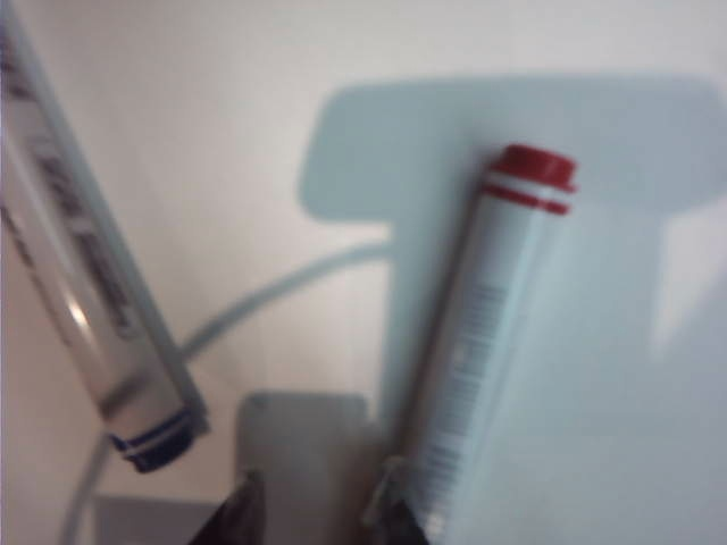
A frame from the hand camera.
> In this image, should the gripper shift left or right to narrow the gap between itself and the red marker at 489,319?
Right.
> Should the gripper move to the right or to the left in order to line up with the blue marker at 80,261?
Left.
